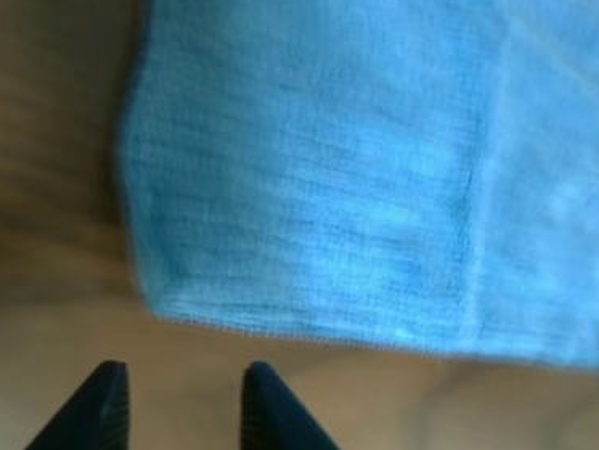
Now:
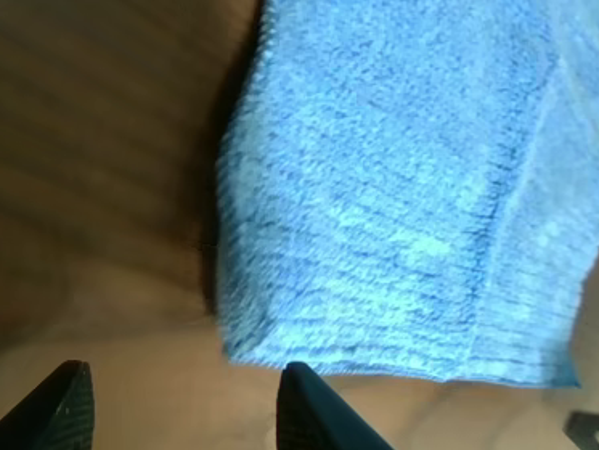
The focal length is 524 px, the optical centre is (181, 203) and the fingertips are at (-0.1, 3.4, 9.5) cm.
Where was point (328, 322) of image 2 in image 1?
[265, 282]
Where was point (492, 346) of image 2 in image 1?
[513, 317]
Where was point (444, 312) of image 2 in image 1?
[426, 279]
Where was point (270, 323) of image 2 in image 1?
[185, 277]
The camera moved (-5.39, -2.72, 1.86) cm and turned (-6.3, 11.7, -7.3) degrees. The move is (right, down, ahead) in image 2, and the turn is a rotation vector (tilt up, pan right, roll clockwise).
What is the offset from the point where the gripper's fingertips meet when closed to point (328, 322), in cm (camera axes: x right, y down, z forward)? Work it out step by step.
Same point in image 1: (265, 282)
Lens distortion: small
Without the rotation = (265, 282) rotated by (6.3, -11.7, 7.3) degrees = (150, 226)
Parallax in x = 150 - 328 = -178 px
Pixels from centre = 150 - 181 = -31 px
Depth = (focal length * move right - pixels from centre * move ahead) / parallax = (524 * (-5.39) - (-31) * 1.86) / (-178) = (-2824.36 - (-57.66)) / (-178) = -2766.7 / (-178) = 15.5 cm
Right of the camera = (x - centre x) * depth / focal length = (328 - 181) * 15.5 / 524 = 4.3 cm
Down from the camera = (y - centre y) * depth / focal length = (322 - 203) * 15.5 / 524 = 3.5 cm
Offset = (right, down, depth) - fingertips = (4.3, 3.5, 15.5) - (-0.1, 3.4, 9.5) = (4.4, 0.1, 6.0) cm
Between the fingers? no
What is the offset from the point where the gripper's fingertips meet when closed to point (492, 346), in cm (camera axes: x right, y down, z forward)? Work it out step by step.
Same point in image 1: (513, 317)
Lens distortion: small
Without the rotation = (513, 317) rotated by (6.3, -11.7, 7.3) degrees = (363, 280)
Parallax in x = 363 - 492 = -129 px
Pixels from centre = 363 - 181 = 182 px
Depth = (focal length * move right - pixels from centre * move ahead) / parallax = (524 * (-5.39) - 182 * 1.86) / (-129) = (-2824.36 - 338.52) / (-129) = -3162.88 / (-129) = 24.5 cm
Right of the camera ≈ 14.7 cm
Down from the camera ≈ 6.8 cm
Offset = (right, down, depth) - fingertips = (14.7, 6.8, 24.5) - (-0.1, 3.4, 9.5) = (14.8, 3.4, 15.0) cm
Between the fingers? no
